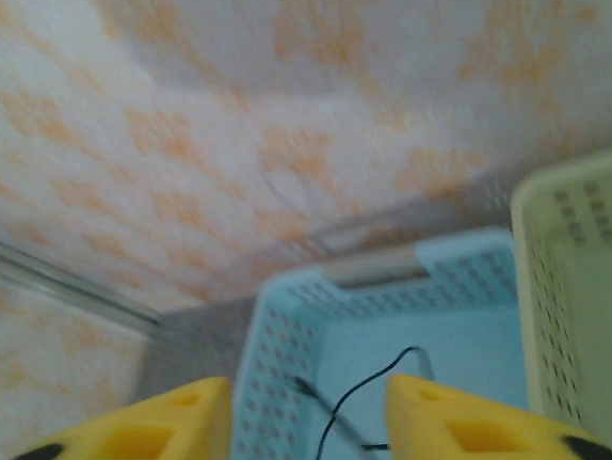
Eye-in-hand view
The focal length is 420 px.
How far away from the viewer does the spot at (70,378) sit in m? Leave out the unit. Answer: 0.542
Tell me the distance from the camera to the spot at (436,72). [m] Leave out the unit. Answer: 0.213
Compute the depth of the blue basket at pixel (271,412) in camera coordinates. [m] Leave out the unit. Answer: 0.326
How far from the spot at (412,271) is the blue basket at pixel (271,412) in m? Leave out the unit. Answer: 0.158
